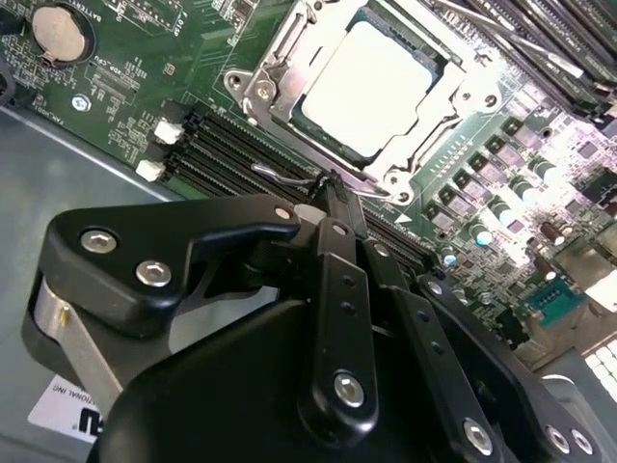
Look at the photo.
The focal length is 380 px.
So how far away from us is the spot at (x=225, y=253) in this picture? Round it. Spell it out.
eleven centimetres

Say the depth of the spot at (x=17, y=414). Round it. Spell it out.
nine centimetres

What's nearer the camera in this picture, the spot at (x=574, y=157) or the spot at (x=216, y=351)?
the spot at (x=216, y=351)

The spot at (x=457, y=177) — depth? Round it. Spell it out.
eighteen centimetres

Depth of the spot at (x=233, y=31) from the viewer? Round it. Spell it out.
fifteen centimetres

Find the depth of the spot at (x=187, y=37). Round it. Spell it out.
fifteen centimetres

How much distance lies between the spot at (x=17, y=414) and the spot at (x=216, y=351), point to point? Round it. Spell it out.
six centimetres

